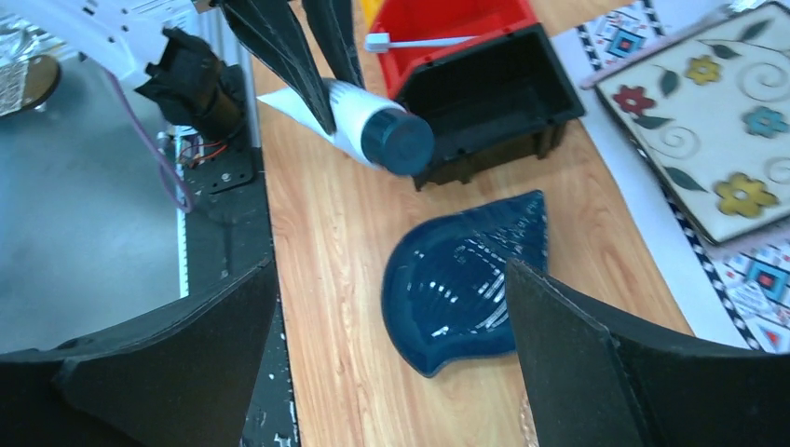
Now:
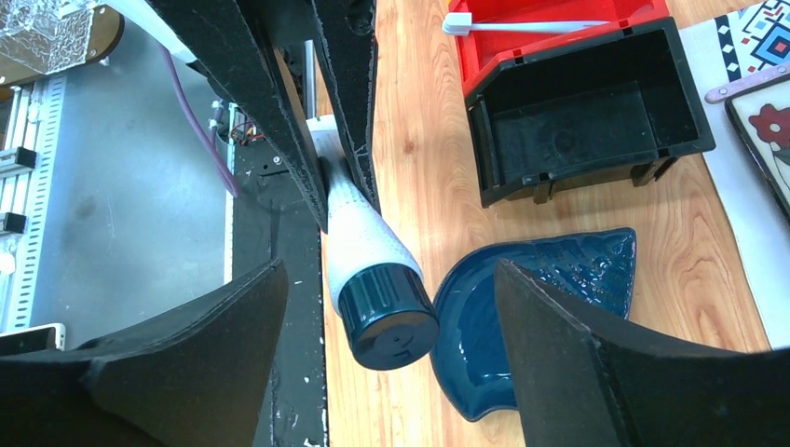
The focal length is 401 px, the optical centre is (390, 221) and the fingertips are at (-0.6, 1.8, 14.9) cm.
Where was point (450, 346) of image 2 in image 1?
[402, 315]
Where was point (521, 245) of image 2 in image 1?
[453, 217]
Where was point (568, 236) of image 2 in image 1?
[490, 203]
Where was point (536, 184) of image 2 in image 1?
[456, 160]
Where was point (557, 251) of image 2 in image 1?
[483, 217]
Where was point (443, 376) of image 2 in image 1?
[399, 341]
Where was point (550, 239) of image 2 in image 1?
[475, 208]
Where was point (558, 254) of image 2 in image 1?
[484, 219]
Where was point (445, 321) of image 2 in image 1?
[396, 294]
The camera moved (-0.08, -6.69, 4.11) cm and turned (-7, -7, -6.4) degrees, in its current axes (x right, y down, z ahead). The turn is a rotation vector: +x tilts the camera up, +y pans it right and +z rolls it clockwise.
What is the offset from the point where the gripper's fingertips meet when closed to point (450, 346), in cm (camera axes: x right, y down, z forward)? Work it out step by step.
In image 1: (402, 315)
Lens distortion: small
Without the rotation = (402, 315) rotated by (7, 7, 6.4) degrees = (443, 269)
Parallax in y = 269 − 346 = -77 px
Pixels from centre = 269 − 221 = 48 px
Depth = (focal length × move down − pixels from centre × move ahead) ÷ parallax = (401 × (-6.69) − 48 × 4.11) ÷ (-77) = (-2682.69 − 197.28) ÷ (-77) = -2879.97 ÷ (-77) = 37.4 cm
Right of the camera = (x − centre x) × depth ÷ focal length = (450 − 390) × 37.4 ÷ 401 = 5.6 cm
Down from the camera = (y − centre y) × depth ÷ focal length = (346 − 221) × 37.4 ÷ 401 = 11.7 cm
From the fingertips = (right, down, depth) − fingertips = (5.6, 11.7, 37.4) − (-0.6, 1.8, 14.9) = (6.2, 9.9, 22.5) cm
Between the fingers? no
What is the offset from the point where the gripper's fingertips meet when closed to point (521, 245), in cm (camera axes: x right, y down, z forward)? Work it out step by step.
In image 1: (453, 217)
Lens distortion: small
Without the rotation = (453, 217) rotated by (7, 7, 6.4) degrees = (508, 177)
Parallax in y = 177 − 245 = -68 px
Pixels from centre = 177 − 221 = -44 px
Depth = (focal length × move down − pixels from centre × move ahead) ÷ parallax = (401 × (-6.69) − (-44) × 4.11) ÷ (-68) = (-2682.69 − (-180.84)) ÷ (-68) = -2501.85 ÷ (-68) = 36.8 cm
Right of the camera = (x − centre x) × depth ÷ focal length = (521 − 390) × 36.8 ÷ 401 = 12.0 cm
Down from the camera = (y − centre y) × depth ÷ focal length = (245 − 221) × 36.8 ÷ 401 = 2.2 cm
From the fingertips = (right, down, depth) − fingertips = (12.0, 2.2, 36.8) − (-0.6, 1.8, 14.9) = (12.6, 0.4, 21.9) cm
Between the fingers? no
